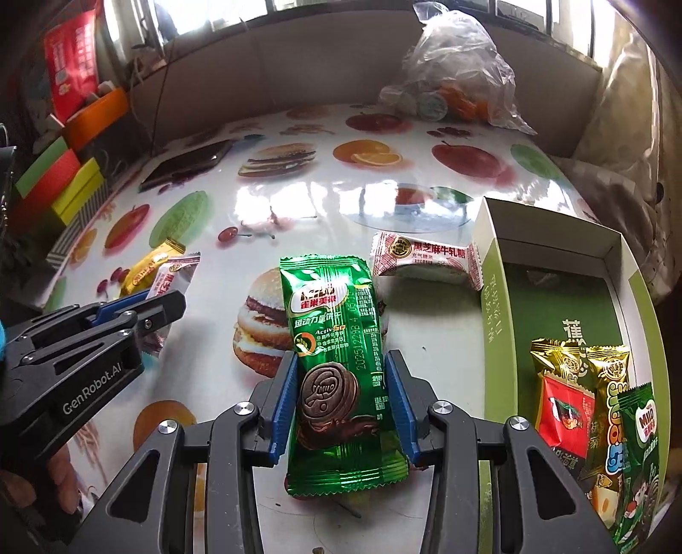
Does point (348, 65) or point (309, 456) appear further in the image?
point (348, 65)

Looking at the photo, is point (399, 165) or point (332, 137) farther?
point (332, 137)

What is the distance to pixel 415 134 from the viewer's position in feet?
0.940

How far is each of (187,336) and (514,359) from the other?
189mm

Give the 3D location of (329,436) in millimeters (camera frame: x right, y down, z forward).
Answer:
(-4, 61, 96)

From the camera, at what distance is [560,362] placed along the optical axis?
97mm

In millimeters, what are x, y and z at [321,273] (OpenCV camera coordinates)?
(-10, -9, 139)

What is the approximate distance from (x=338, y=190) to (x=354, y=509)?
0.234m

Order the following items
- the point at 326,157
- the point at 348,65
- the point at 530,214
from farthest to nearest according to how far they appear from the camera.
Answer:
1. the point at 348,65
2. the point at 326,157
3. the point at 530,214

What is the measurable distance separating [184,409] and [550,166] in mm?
452

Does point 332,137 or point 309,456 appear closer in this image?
point 309,456

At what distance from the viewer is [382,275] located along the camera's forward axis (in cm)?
15.1

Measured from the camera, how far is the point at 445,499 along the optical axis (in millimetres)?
42

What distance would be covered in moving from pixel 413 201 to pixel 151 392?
0.247 m

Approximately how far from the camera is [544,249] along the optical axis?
0.153 metres

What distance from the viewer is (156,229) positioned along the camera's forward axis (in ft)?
0.775

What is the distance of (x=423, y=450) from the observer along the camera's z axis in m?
0.063

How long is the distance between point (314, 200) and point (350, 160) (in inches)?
3.02

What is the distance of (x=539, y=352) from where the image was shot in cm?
10.9

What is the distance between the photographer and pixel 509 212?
5.67 inches

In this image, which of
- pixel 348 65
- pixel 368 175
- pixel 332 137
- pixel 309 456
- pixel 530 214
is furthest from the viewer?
pixel 348 65

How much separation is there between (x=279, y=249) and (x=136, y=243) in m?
0.194

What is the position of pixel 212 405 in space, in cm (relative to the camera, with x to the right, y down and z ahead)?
(-7.3, 6.7, 12.8)
